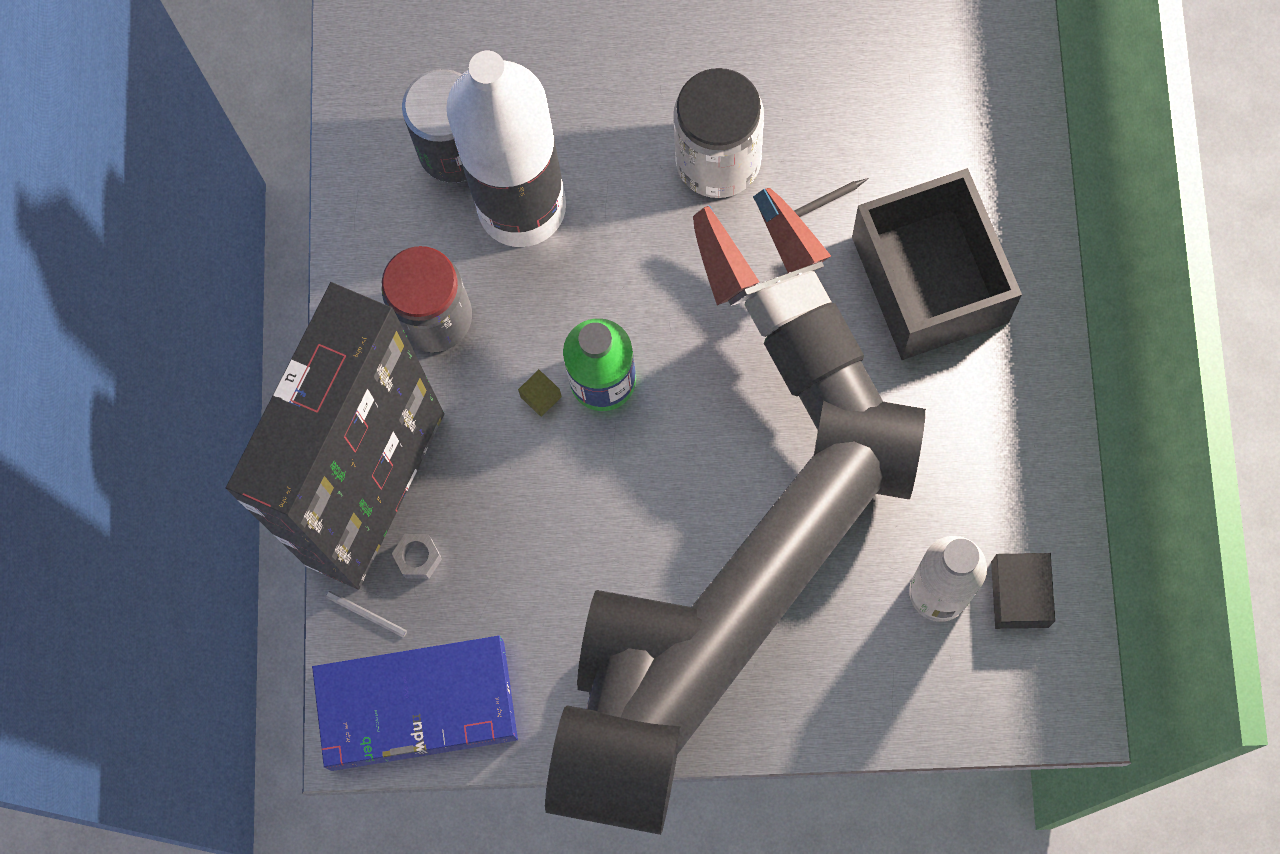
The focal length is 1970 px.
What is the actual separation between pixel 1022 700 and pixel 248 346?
1291mm

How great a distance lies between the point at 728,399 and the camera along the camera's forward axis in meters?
1.880

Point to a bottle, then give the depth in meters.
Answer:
[507,150], 1.704 meters

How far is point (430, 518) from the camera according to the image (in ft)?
6.103

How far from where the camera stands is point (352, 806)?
258.6cm

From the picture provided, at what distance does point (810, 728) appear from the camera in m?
1.796

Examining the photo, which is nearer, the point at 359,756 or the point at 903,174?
the point at 359,756

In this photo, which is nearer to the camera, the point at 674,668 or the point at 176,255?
the point at 674,668

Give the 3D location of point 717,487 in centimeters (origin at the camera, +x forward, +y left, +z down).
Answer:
(185.8, -7.3, 5.7)

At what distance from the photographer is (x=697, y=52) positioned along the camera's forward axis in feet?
6.485

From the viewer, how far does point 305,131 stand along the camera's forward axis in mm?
2842

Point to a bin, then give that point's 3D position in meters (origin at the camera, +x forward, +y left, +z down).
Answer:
(935, 263), at (1.906, -0.287, -0.159)

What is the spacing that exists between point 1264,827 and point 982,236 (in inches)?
43.06

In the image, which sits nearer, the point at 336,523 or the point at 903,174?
the point at 336,523

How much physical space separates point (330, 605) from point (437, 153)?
440mm

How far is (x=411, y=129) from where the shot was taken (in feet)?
6.070

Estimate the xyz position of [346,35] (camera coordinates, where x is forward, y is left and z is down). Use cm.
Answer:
(199.6, 29.8, -39.8)

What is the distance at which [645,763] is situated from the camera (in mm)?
1498

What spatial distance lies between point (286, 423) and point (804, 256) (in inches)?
20.85
